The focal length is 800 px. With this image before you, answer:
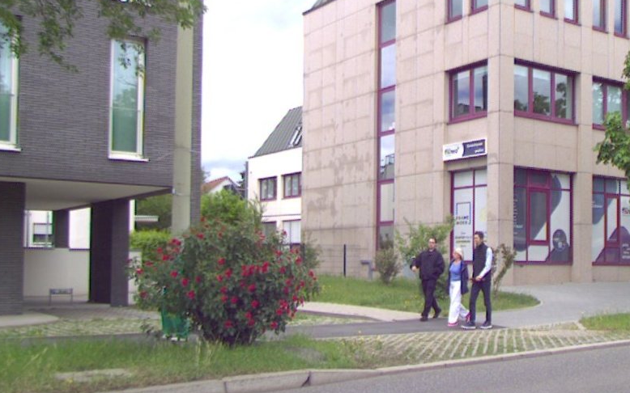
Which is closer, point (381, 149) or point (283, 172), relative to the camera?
point (381, 149)

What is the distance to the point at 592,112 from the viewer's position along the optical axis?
87.2 feet

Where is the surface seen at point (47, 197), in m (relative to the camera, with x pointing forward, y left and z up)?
(23.94, 7.72, -0.06)

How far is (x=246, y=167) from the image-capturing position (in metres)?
67.0

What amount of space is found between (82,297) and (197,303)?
18.5m

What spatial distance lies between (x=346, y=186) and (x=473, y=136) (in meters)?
7.31

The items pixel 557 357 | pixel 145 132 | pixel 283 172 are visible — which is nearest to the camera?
pixel 557 357

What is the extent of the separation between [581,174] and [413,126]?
6.01 m

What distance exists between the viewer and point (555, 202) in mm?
26064

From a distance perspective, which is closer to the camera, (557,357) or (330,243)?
(557,357)

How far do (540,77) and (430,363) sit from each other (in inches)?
837

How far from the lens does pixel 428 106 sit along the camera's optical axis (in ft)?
90.4

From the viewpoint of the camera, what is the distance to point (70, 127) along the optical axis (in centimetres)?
1774

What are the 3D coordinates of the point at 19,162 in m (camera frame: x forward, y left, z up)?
(17.16, 6.08, 0.65)

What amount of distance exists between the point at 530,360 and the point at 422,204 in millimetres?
17937

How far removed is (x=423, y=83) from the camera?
91.3 feet

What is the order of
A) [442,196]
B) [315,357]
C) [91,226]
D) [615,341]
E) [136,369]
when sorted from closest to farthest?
1. [136,369]
2. [315,357]
3. [615,341]
4. [91,226]
5. [442,196]

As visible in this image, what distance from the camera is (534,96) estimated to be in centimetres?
3044

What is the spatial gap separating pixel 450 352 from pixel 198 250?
3600 millimetres

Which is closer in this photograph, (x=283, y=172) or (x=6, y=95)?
(x=6, y=95)

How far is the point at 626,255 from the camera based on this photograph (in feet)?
91.1

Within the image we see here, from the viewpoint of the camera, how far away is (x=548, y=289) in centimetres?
2231

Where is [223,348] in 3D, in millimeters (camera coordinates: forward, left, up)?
(8679, 971, -1583)
